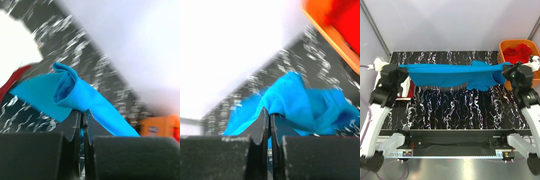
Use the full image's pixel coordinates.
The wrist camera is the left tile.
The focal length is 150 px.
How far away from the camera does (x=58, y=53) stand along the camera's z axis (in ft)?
1.712

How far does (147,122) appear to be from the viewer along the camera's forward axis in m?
0.811

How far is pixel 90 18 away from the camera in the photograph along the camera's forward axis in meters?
0.571

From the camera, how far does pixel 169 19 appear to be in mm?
471

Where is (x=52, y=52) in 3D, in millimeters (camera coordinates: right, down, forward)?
(-131, -131, 504)

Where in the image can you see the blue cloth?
[76,93]

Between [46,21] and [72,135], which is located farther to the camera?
[46,21]

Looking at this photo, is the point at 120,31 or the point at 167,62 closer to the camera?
the point at 120,31

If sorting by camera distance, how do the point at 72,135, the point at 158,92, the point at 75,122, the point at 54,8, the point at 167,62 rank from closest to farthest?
1. the point at 72,135
2. the point at 75,122
3. the point at 54,8
4. the point at 167,62
5. the point at 158,92

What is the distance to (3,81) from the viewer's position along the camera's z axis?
0.297 m

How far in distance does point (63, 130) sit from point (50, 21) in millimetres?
528

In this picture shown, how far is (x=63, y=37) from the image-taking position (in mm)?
550

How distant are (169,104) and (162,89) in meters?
0.133

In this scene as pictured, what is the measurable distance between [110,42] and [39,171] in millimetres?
645

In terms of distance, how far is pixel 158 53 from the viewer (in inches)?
23.02

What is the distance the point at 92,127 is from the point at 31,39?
0.325 m

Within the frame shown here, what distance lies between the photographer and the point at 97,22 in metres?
0.572

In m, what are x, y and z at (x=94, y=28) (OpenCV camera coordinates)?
(0.019, -0.252, 0.602)
